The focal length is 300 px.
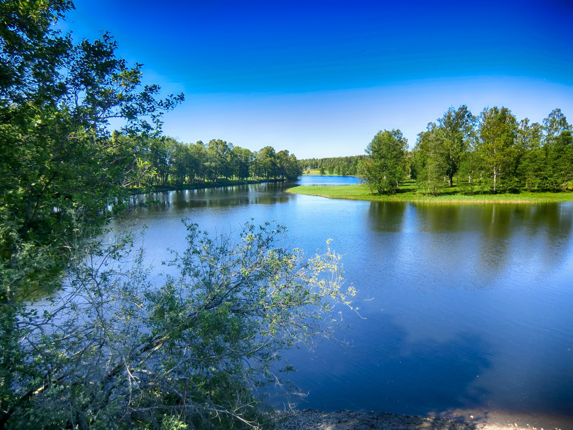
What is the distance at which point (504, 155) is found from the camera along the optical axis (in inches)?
1736

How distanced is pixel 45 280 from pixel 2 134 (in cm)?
288

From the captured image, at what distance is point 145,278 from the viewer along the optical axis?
743cm

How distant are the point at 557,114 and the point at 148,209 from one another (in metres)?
80.2

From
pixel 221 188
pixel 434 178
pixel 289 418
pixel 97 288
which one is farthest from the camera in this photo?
pixel 221 188

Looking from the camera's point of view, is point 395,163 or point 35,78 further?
point 395,163

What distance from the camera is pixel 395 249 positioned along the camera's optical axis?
20.8m

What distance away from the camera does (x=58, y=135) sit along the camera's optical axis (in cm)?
675

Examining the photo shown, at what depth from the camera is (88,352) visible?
15.8 feet

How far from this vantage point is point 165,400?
5891 millimetres

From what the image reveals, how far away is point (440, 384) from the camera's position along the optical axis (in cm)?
854

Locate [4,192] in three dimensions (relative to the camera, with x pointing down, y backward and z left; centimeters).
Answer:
(-43, -594, 553)

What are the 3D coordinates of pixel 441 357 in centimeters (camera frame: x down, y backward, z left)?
(452, -962, -492)

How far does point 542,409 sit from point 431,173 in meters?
43.1

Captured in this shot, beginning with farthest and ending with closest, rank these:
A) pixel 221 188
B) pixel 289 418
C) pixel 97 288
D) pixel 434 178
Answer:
pixel 221 188 > pixel 434 178 > pixel 289 418 > pixel 97 288

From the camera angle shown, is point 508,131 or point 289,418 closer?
point 289,418

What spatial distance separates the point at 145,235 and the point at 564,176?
5869 centimetres

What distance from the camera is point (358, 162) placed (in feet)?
221

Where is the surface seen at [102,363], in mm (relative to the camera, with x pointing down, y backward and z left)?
(2466, -5043, 3051)

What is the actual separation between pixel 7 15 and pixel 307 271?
994cm

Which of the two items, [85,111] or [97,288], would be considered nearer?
[97,288]

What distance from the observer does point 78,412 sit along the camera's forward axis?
4402 mm

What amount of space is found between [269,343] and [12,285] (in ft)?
15.2
